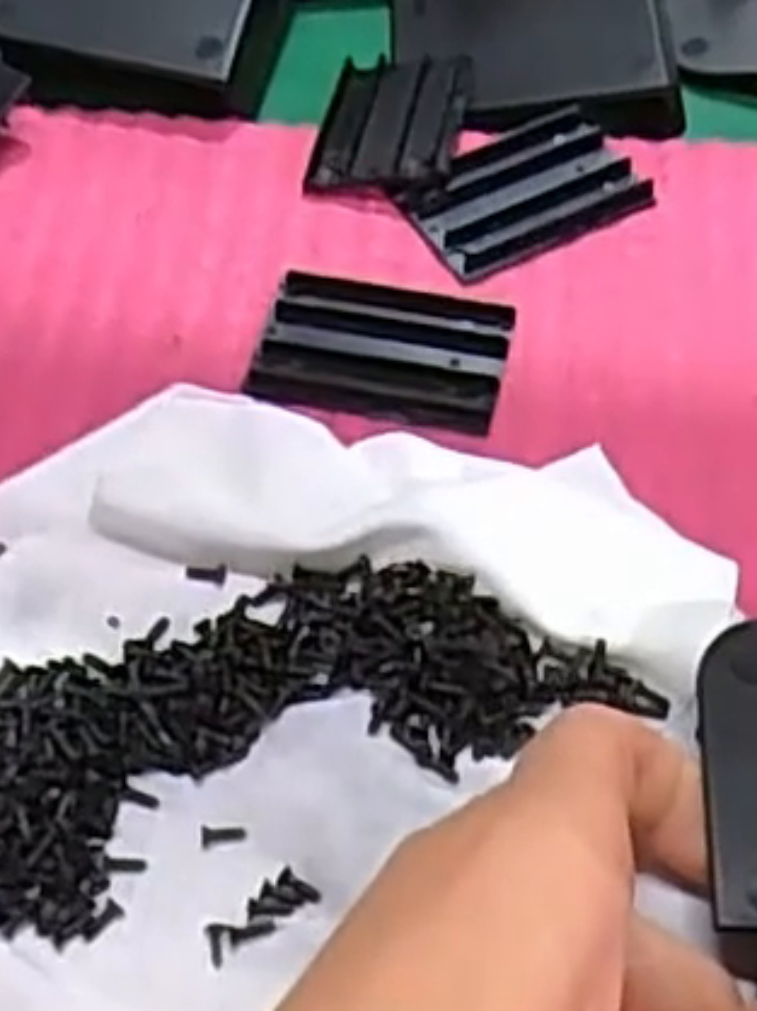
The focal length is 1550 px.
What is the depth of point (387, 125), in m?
0.381
